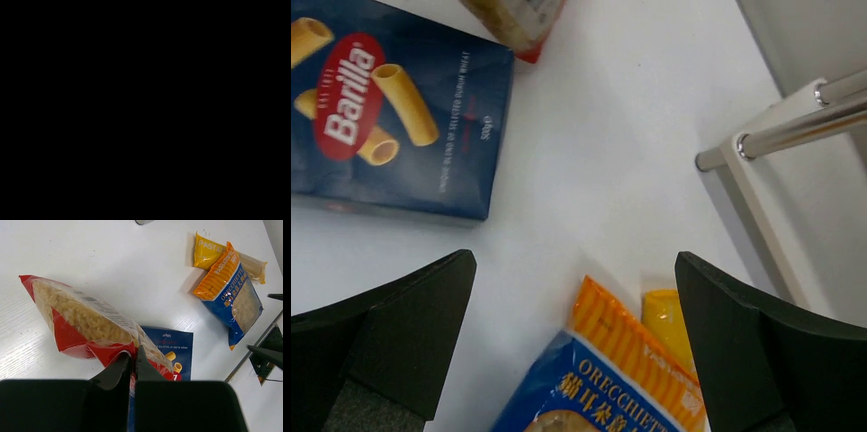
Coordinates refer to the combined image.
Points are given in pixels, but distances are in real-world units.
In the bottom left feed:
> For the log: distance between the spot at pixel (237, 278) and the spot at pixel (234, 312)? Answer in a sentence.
The actual distance between the spot at pixel (237, 278) and the spot at pixel (234, 312) is close to 93 millimetres.
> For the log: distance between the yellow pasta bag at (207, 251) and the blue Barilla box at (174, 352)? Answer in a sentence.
The actual distance between the yellow pasta bag at (207, 251) and the blue Barilla box at (174, 352) is close to 300 millimetres.
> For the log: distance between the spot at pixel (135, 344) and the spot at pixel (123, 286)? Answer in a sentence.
The actual distance between the spot at pixel (135, 344) and the spot at pixel (123, 286) is close to 272 millimetres.
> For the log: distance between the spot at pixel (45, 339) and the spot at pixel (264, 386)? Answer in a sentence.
The actual distance between the spot at pixel (45, 339) and the spot at pixel (264, 386) is close to 705 millimetres.
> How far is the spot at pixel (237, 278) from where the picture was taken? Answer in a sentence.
The spot at pixel (237, 278) appears at a camera distance of 460 millimetres.
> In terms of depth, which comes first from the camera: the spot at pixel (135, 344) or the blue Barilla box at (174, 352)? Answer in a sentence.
Between the blue Barilla box at (174, 352) and the spot at pixel (135, 344), the nearer to the camera turns out to be the spot at pixel (135, 344).
